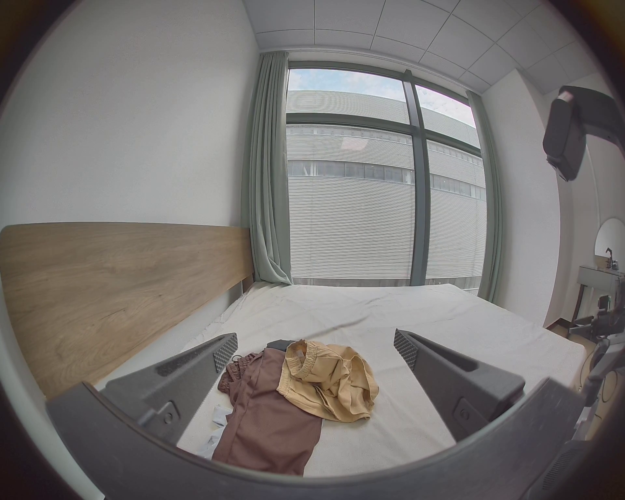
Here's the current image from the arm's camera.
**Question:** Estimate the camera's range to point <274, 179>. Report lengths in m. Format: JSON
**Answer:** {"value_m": 1.32}

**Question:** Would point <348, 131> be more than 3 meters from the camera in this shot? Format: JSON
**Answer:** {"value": false}

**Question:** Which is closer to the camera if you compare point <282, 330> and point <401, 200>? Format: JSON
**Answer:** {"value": "point <282, 330>"}

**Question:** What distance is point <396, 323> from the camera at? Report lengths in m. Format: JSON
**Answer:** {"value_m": 0.82}

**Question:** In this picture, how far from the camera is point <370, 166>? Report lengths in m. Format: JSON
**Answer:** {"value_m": 1.50}

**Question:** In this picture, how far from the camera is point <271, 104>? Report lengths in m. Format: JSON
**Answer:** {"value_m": 1.22}

